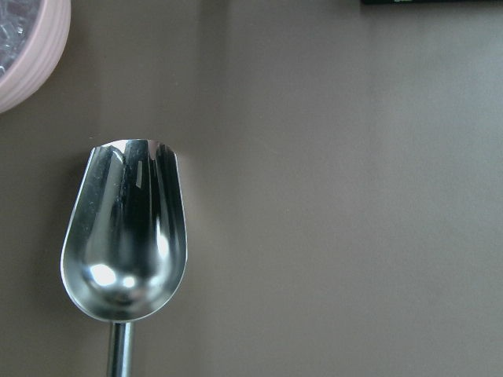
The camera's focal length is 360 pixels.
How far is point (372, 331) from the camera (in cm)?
32.0
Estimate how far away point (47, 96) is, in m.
0.316
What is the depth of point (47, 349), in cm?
31.9
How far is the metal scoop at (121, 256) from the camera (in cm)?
28.1
